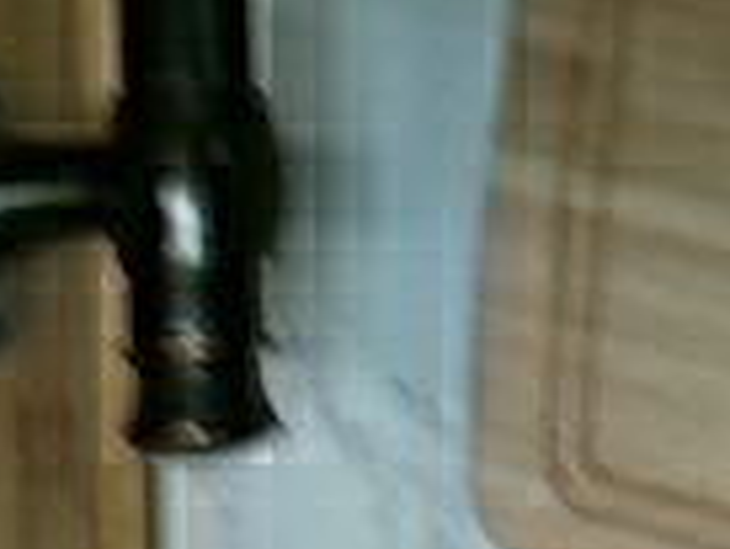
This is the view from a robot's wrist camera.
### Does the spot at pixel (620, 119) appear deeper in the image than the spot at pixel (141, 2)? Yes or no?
yes

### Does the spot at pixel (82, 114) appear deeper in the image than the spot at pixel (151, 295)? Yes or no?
yes

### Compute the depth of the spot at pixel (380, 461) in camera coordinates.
about 34.8 cm

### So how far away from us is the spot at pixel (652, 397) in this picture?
about 31.3 cm

